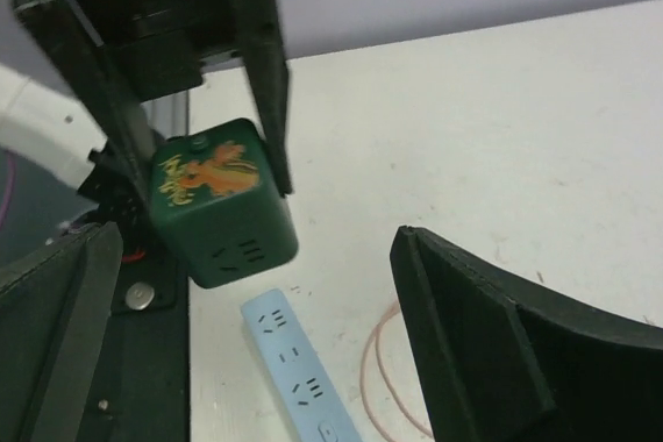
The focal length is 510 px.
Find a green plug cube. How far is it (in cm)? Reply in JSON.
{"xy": [219, 211], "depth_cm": 21.9}
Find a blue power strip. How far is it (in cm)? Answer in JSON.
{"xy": [314, 407], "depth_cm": 41.2}
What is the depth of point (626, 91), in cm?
62.7
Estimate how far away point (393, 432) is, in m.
0.418
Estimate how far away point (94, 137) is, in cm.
45.8
